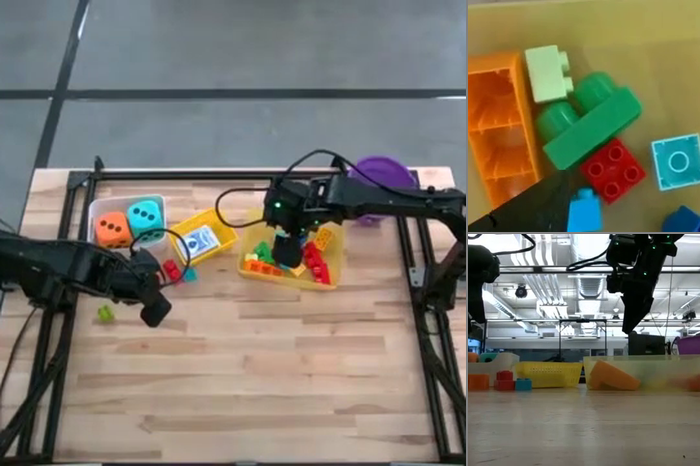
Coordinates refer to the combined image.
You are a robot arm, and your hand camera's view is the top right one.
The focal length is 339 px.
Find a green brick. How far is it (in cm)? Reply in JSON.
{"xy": [591, 124], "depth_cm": 20.2}
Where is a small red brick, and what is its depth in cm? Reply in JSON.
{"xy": [612, 168], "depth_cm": 21.3}
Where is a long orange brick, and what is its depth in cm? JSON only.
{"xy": [488, 123], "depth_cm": 18.3}
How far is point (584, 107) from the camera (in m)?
0.213
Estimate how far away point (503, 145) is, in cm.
20.5
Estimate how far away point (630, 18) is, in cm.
20.9
